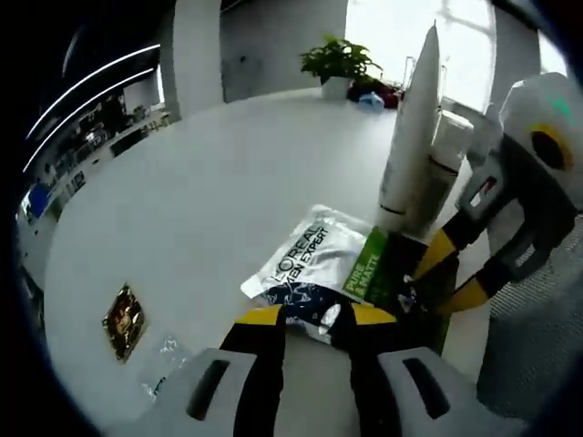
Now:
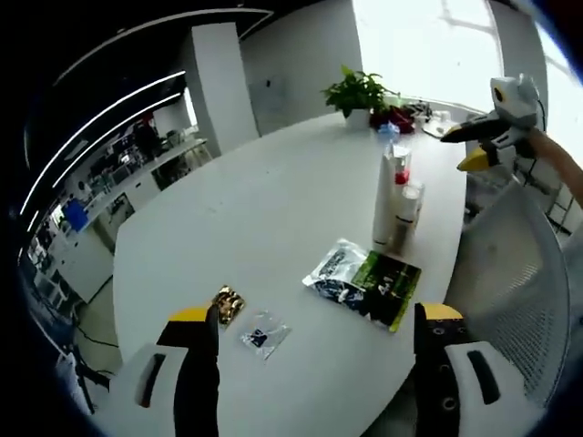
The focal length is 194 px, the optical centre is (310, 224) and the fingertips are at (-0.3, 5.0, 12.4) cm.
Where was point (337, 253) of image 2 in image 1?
[311, 230]
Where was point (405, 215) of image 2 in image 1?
[447, 160]
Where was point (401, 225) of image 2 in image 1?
[437, 179]
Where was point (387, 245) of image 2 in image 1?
[406, 217]
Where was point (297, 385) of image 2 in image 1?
out of view
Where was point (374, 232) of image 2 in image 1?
[384, 194]
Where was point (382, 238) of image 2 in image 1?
[398, 204]
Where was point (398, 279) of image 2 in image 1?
[429, 280]
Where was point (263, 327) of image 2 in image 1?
[167, 375]
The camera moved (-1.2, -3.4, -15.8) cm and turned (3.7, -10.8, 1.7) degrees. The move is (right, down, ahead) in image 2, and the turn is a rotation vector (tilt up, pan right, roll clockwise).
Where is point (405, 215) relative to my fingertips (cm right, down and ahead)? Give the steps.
Same point in image 1: (447, 160)
Lens distortion: too large to triangulate
Estimated depth ≈ 25.1 cm
Right of the camera ≈ 13.4 cm
Down from the camera ≈ -1.3 cm
Offset = (right, down, depth) - fingertips = (13.4, -1.3, 25.1) - (-0.3, 5.0, 12.4) = (13.7, -6.3, 12.7) cm
Would the fingertips close on that exact spot? no
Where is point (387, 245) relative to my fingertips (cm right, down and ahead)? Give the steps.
Same point in image 1: (406, 217)
Lens distortion: small
Without the rotation = (406, 217) rotated by (-3.7, 10.8, -1.7) degrees = (457, 226)
Shift in x = 457 - 387 = 70 px
Pixels from centre = 457 - 310 = 147 px
Depth = (focal length × move right - pixels from centre × move ahead) / shift = (194 × (-1.2) - 147 × (-15.8)) / 70 = (-232.8 - (-2322.6)) / 70 = 2089.8 / 70 = 29.9 cm
Right of the camera ≈ 12.6 cm
Down from the camera ≈ 3.4 cm
Offset = (right, down, depth) - fingertips = (12.6, 3.4, 29.9) - (-0.3, 5.0, 12.4) = (12.9, -1.6, 17.5) cm
Would the fingertips close on that exact spot? no
